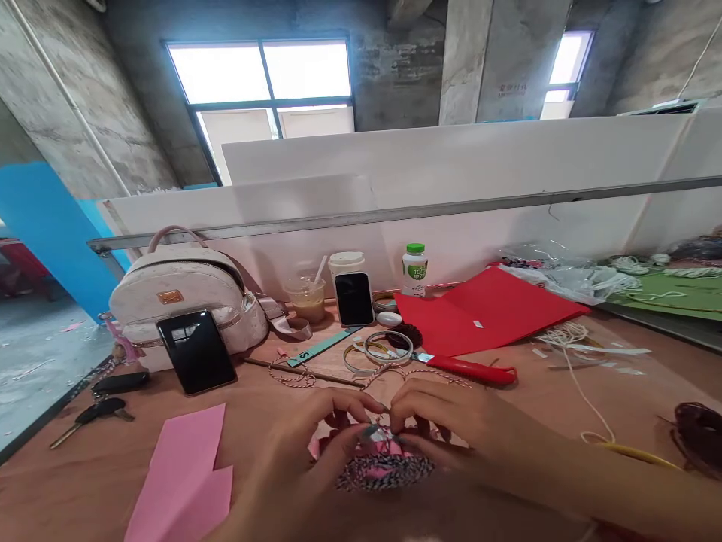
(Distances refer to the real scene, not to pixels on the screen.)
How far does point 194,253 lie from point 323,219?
0.275 m

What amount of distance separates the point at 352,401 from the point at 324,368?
0.232 meters

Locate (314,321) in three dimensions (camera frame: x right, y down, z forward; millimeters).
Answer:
(-109, 155, 542)

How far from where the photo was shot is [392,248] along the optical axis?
2.162ft

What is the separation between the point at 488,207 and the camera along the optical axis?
631 millimetres

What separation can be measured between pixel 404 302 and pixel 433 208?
1.009 feet

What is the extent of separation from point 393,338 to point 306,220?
0.374 metres

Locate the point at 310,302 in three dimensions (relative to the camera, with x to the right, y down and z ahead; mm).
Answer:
(-113, 92, 518)

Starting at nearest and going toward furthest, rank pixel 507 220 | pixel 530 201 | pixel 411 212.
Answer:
pixel 411 212, pixel 530 201, pixel 507 220

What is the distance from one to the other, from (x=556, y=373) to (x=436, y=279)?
382mm

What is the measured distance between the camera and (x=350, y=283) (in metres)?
0.862

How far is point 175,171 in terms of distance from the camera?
289.5cm

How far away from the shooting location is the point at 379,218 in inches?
20.76

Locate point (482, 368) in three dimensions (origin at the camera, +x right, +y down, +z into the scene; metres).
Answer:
(0.182, 0.197, 0.383)

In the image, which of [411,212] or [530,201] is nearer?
[411,212]

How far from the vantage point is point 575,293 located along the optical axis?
55.7 centimetres

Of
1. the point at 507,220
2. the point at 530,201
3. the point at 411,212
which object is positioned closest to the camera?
the point at 411,212

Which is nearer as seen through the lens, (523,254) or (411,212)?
(411,212)

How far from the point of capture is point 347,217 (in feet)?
1.727

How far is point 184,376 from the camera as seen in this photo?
0.350 metres

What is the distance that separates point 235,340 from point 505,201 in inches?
29.32

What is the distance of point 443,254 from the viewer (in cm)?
73.7
